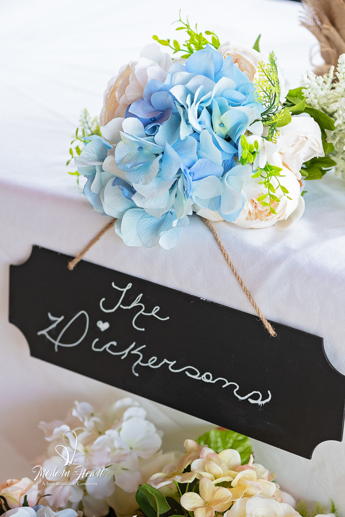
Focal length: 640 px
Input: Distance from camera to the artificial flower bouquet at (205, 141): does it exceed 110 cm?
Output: Nope.
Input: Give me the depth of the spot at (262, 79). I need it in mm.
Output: ~506 mm.
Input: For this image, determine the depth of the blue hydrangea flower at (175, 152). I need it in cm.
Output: ~47.2 cm.
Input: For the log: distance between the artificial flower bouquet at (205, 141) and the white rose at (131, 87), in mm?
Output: ~80 mm.
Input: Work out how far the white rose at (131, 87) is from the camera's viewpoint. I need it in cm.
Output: ~51.0 cm.
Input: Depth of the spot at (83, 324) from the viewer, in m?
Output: ~0.626 m.
